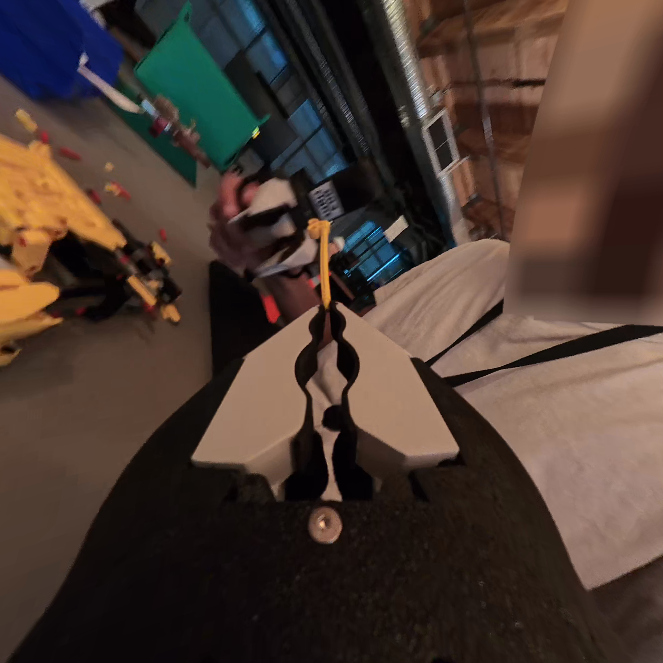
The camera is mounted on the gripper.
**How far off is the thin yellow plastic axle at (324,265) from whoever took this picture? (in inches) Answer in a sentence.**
The thin yellow plastic axle at (324,265) is at a depth of 5.8 in.

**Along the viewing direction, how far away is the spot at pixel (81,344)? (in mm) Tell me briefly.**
The spot at pixel (81,344) sits 178 mm from the camera.

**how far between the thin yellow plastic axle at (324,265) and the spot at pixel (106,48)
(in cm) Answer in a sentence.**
A string stretched from the thin yellow plastic axle at (324,265) to the spot at pixel (106,48) would measure 61.4 cm.

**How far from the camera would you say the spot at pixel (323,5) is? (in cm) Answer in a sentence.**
The spot at pixel (323,5) lies at roughly 372.4 cm from the camera.

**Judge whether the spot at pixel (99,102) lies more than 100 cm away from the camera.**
No.

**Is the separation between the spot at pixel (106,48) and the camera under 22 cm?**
No.

